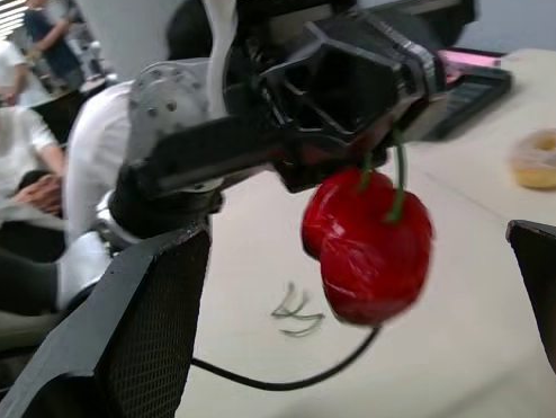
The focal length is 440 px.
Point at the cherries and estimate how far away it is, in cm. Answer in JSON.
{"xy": [367, 236], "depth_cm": 9.4}
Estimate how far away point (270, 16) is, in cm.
14.6
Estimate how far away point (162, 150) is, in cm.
12.9
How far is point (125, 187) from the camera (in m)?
0.276
